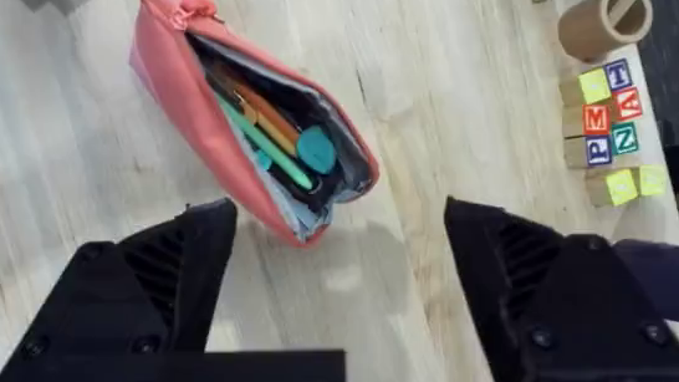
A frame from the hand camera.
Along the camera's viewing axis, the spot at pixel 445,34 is 445 mm out.
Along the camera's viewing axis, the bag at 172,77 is 323 mm out.
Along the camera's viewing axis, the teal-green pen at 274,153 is 373 mm out.
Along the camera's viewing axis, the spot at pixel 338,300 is 422 mm out.
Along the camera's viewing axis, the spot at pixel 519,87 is 462 mm out.
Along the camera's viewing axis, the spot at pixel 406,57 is 436 mm out.
